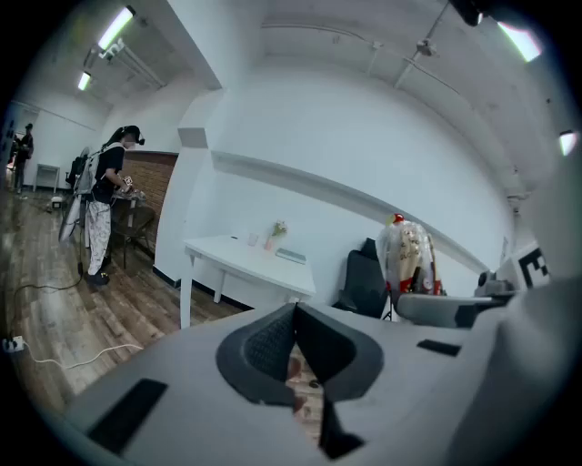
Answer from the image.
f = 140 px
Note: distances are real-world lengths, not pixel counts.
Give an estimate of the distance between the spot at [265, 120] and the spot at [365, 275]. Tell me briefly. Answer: Somewhere around 166.6 centimetres.
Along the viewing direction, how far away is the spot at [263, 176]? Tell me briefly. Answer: Roughly 124.1 centimetres from the viewpoint.
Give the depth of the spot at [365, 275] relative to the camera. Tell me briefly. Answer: 107.7 centimetres or so.
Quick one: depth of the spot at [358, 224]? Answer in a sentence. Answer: It's 119.1 centimetres away.
